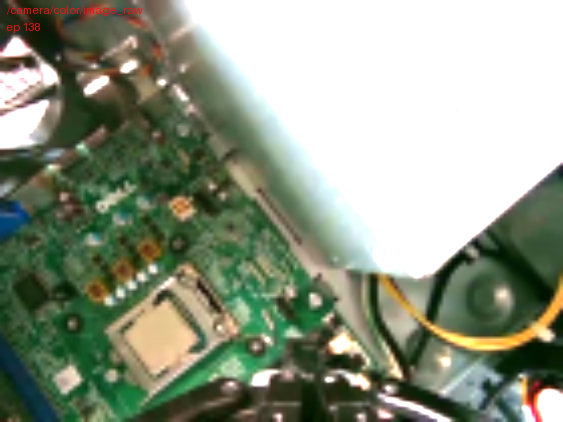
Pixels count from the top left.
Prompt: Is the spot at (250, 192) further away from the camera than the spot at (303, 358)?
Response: Yes.

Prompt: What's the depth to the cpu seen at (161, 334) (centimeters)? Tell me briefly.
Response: It's roughly 19.5 centimeters from the lens.

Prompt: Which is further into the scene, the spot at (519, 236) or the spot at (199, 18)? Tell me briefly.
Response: The spot at (519, 236).

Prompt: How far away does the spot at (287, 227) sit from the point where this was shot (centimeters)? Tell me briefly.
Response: Maybe 21.6 centimeters.

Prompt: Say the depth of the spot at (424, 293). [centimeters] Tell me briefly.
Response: Looks like 21.9 centimeters.

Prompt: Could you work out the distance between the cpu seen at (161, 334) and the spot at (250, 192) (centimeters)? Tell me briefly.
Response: Estimated: 9.7 centimeters.

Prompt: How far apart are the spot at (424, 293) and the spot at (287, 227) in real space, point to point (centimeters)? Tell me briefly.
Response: roughly 9.6 centimeters

